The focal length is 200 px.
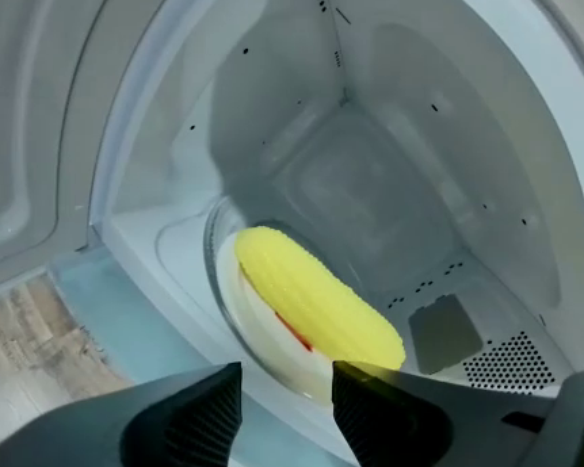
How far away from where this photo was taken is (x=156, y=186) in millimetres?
126

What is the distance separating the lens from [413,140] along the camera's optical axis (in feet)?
0.710

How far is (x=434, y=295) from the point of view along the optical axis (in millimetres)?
236

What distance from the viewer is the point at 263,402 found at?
0.105m

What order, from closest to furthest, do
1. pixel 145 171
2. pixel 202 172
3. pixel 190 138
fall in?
1. pixel 145 171
2. pixel 190 138
3. pixel 202 172

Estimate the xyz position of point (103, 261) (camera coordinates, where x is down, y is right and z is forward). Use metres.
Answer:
(0.015, -0.132, 0.112)

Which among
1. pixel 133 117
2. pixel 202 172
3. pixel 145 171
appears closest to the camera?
pixel 133 117

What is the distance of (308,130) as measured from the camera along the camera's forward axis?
0.268 metres

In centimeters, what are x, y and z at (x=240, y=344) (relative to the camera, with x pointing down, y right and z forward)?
(6.5, -3.1, 10.7)

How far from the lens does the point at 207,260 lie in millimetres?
129

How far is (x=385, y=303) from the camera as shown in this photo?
28.9 cm

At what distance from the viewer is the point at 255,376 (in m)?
0.104

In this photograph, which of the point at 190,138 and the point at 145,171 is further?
the point at 190,138

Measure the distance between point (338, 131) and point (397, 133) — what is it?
0.078 metres

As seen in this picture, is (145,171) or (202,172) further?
(202,172)

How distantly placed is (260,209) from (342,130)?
160mm

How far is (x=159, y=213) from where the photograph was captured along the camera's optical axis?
0.126 meters

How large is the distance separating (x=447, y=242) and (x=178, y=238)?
0.335 metres

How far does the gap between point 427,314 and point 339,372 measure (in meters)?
0.209

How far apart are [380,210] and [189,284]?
260 mm

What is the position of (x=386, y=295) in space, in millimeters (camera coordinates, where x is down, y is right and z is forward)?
(96, 151, 297)

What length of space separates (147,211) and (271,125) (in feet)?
0.514
